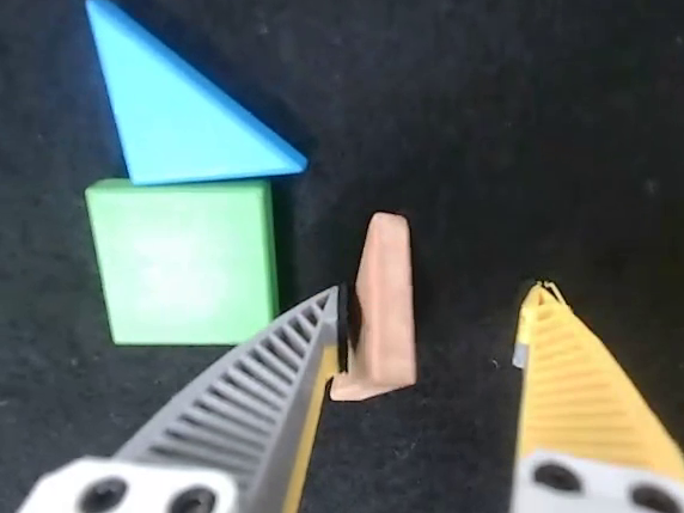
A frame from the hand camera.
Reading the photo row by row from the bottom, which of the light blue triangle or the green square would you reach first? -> The green square.
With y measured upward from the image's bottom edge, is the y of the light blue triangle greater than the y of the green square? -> Yes.
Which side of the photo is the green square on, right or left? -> Left.
